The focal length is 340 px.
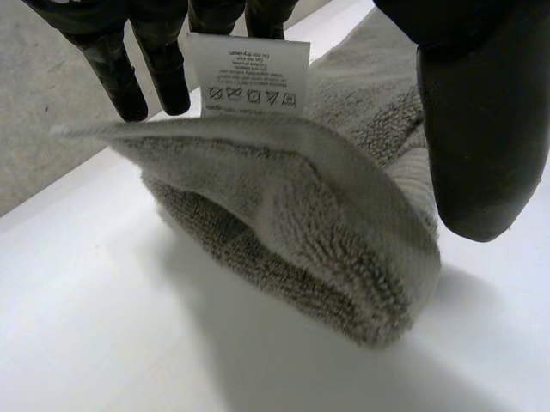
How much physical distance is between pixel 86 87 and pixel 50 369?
516mm

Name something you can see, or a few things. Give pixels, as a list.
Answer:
- white care label [250,77]
- towel [300,223]

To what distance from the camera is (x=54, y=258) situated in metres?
0.297

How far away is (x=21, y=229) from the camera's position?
412 millimetres

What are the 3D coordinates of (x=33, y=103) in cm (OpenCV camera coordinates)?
(-39.2, -17.0, 53.9)

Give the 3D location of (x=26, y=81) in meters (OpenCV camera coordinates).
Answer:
(-0.393, -0.200, 0.526)

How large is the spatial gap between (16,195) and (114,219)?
0.386m

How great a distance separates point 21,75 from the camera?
1.710ft

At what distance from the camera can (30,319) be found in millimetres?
238

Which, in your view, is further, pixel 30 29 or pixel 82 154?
pixel 82 154

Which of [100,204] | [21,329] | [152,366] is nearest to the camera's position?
[152,366]

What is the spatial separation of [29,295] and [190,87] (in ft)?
1.662

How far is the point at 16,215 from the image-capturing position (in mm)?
499

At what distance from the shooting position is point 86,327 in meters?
0.212

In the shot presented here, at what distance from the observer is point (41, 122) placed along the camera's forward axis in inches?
21.70

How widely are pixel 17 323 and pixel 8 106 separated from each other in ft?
1.437

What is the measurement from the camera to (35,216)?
432 mm

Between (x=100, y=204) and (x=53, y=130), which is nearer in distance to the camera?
(x=100, y=204)
